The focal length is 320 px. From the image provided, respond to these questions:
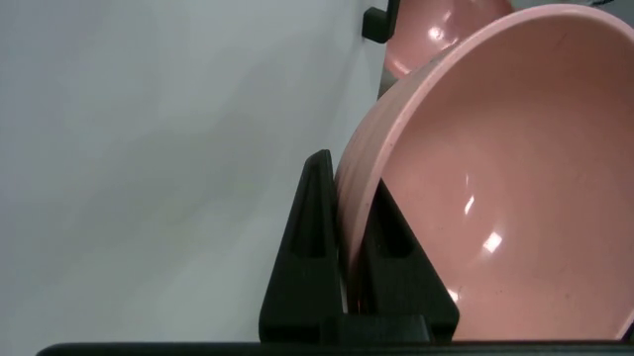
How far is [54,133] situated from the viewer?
0.126 meters

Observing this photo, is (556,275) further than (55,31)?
Yes

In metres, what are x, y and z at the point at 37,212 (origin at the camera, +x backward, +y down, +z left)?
(-0.138, 0.013, 0.118)

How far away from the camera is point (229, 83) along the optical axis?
179 mm

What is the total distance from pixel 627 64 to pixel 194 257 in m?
0.262

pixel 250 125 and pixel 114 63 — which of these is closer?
pixel 114 63

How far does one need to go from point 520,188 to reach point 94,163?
0.204 metres

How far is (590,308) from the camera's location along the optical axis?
0.146 m

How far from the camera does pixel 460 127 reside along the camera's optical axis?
14.8 centimetres

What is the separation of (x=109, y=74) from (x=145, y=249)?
0.114 meters

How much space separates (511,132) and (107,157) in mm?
189

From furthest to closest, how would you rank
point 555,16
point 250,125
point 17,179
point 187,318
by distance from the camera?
point 187,318 → point 250,125 → point 17,179 → point 555,16

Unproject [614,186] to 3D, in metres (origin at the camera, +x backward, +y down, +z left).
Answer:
(-0.145, 0.002, -0.136)

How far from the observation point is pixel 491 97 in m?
0.138

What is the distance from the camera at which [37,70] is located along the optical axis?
0.363 feet

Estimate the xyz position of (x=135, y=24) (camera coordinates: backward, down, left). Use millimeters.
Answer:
(-126, -62, 70)

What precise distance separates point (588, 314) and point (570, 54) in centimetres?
11.5

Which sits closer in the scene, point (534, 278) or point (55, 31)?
point (55, 31)

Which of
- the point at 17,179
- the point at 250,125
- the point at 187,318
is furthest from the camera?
the point at 187,318

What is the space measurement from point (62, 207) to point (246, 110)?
4.19 inches

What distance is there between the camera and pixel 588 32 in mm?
105

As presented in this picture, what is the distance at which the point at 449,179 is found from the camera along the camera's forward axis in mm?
158

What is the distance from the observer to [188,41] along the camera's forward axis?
14.7cm
